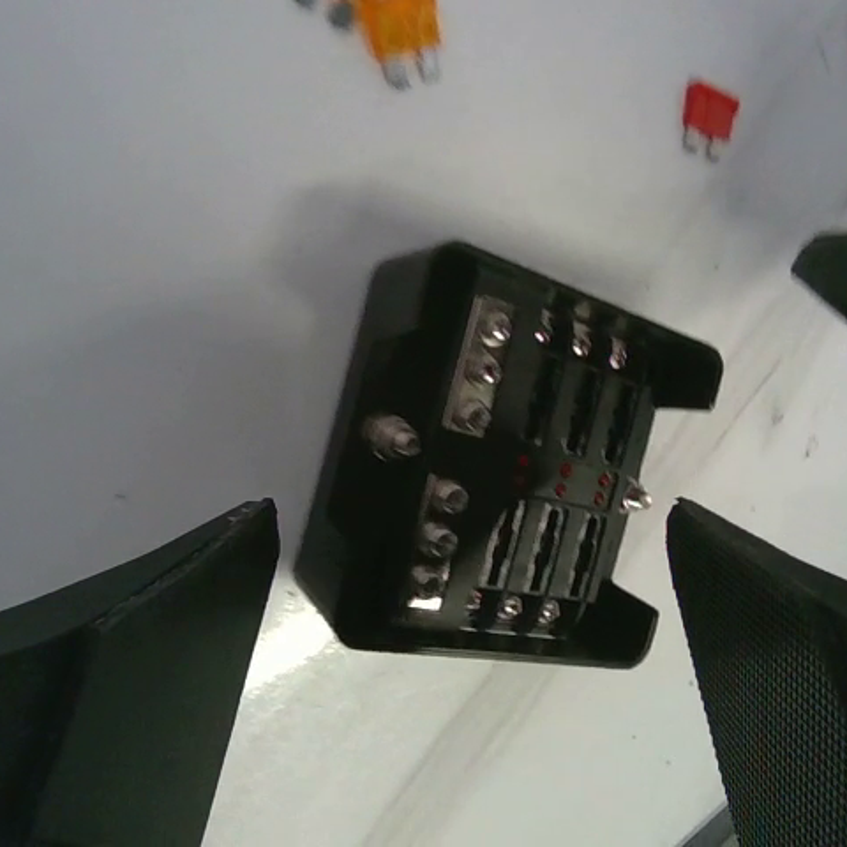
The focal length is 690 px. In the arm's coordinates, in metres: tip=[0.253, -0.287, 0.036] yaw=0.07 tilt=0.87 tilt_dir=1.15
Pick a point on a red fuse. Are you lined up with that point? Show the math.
Red fuse: at (708, 106)
Spot straight below the gripper: (442, 509)
Offset right in the picture ≈ 0.103 m
Offset up in the picture ≈ 0.104 m
Picture right, in the arm's axes = (cos(yaw), sin(yaw)) = (cos(0.07), sin(0.07)) = (0.998, 0.070)
Picture up, in the arm's axes = (-sin(yaw), cos(yaw)) = (-0.070, 0.998)
Move = offset right * picture right + offset up * picture up = 0.103 * (0.998, 0.070) + 0.104 * (-0.070, 0.998) = (0.096, 0.111) m
Target = tip + move = (0.253, -0.287) + (0.096, 0.111) = (0.349, -0.176) m
Length of the move = sqrt(0.096^2 + 0.111^2) = 0.147 m
Lined up (within 0.02 m)? 0.147 >= 0.02, so no
